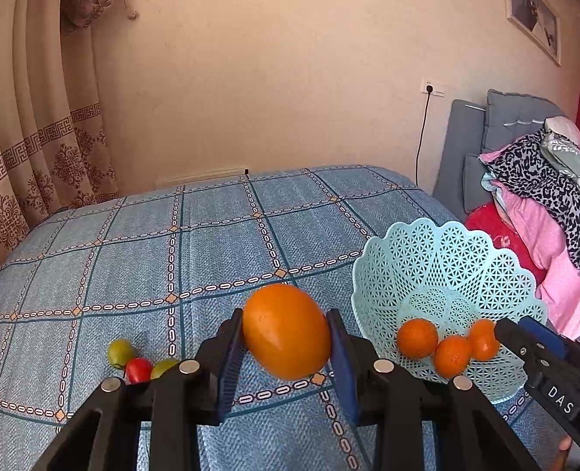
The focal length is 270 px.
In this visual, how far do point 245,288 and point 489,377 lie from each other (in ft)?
0.886

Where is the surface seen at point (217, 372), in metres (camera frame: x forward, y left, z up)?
(0.076, 0.023, -0.044)

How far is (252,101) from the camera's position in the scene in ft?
3.252

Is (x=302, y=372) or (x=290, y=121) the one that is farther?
(x=290, y=121)

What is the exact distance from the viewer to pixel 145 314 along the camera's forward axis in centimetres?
24.9

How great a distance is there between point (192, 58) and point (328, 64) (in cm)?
55.6

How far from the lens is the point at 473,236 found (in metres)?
0.269

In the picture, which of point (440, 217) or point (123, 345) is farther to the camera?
point (440, 217)

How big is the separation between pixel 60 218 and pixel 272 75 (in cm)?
91.2

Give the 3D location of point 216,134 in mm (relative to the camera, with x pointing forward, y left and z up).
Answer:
(1029, 303, 422)

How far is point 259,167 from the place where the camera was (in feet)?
3.828

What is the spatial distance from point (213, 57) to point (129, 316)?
3.250ft

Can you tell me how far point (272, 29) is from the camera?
0.829m

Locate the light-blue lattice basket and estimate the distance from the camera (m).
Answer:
(443, 265), 0.284 m

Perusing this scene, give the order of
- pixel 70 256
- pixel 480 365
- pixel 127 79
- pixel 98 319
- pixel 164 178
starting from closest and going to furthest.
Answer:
pixel 480 365, pixel 98 319, pixel 70 256, pixel 127 79, pixel 164 178

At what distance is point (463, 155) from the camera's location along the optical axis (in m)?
1.240

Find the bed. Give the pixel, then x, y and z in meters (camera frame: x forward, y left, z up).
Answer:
[200,260], at (0.313, 0.109, -0.030)

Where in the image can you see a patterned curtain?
(27,173)

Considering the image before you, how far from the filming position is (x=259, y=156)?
113.7 centimetres

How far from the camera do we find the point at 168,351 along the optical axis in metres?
0.218
